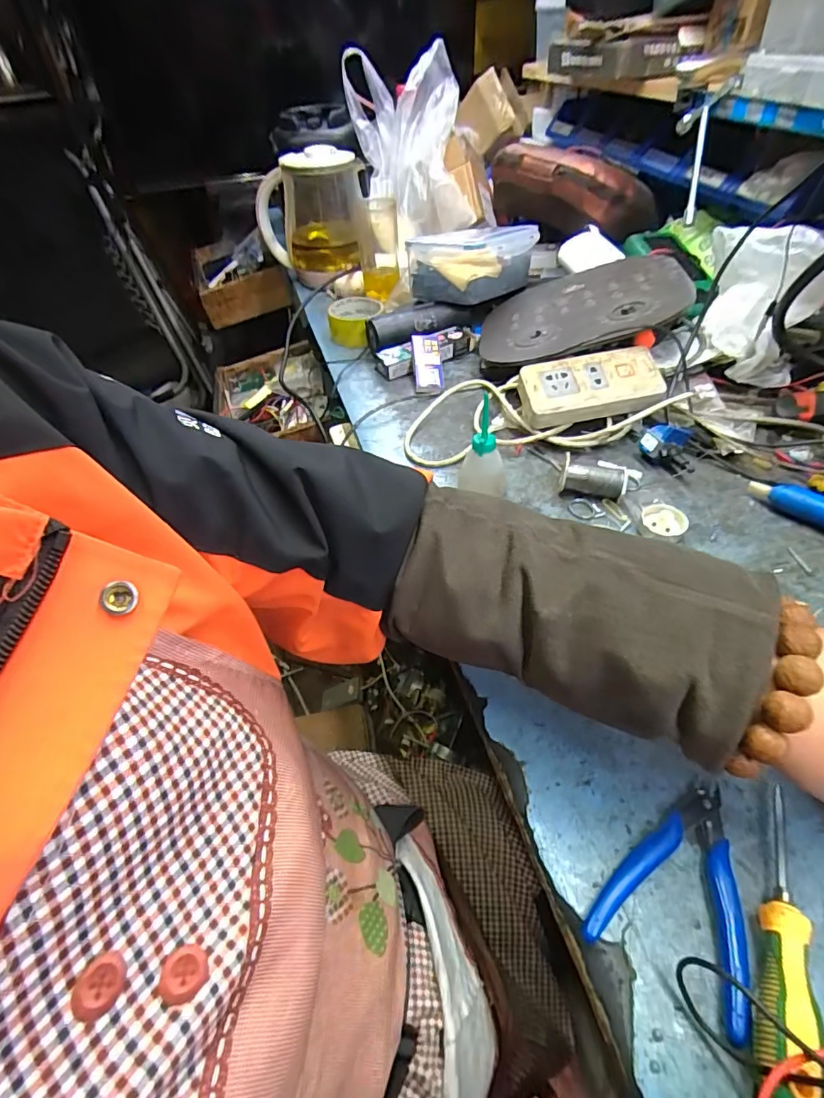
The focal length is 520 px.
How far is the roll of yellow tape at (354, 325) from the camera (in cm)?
81.2
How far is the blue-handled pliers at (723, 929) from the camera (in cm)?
30.0
